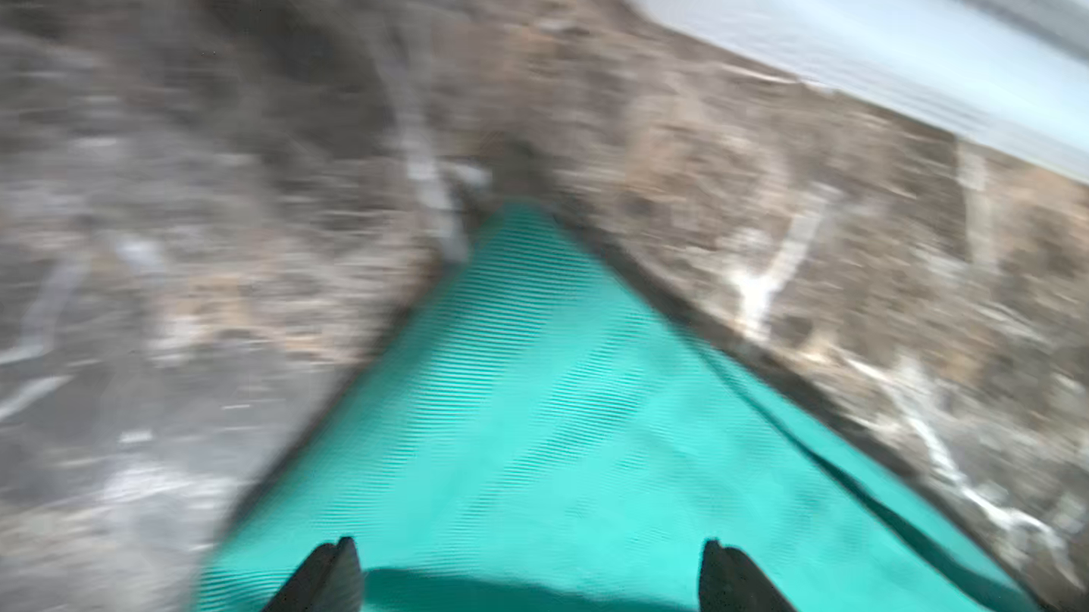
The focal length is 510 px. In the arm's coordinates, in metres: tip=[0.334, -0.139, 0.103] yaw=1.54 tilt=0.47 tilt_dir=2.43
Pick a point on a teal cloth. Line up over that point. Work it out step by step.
Teal cloth: pixel (534, 460)
Spot straight below the gripper: (473, 423)
Gap right in the picture ≈ 0.020 m
Gap up in the picture ≈ -0.015 m
Picture right, in the arm's axes = (cos(yaw), sin(yaw)) = (cos(1.54), sin(1.54)) = (0.031, 1.000)
Picture up, in the arm's axes = (-sin(yaw), cos(yaw)) = (-1.000, 0.031)
Move = gap right * picture right + gap up * picture up = 0.020 * (0.031, 1.000) + (-0.015) * (-1.000, 0.031) = (0.016, 0.020) m
Target = tip + move = (0.334, -0.139) + (0.016, 0.020) = (0.350, -0.119) m
Length of the move = sqrt(0.016^2 + 0.020^2) = 0.026 m
Lined up before moving (within 0.02 m)? 0.026 >= 0.02, so no
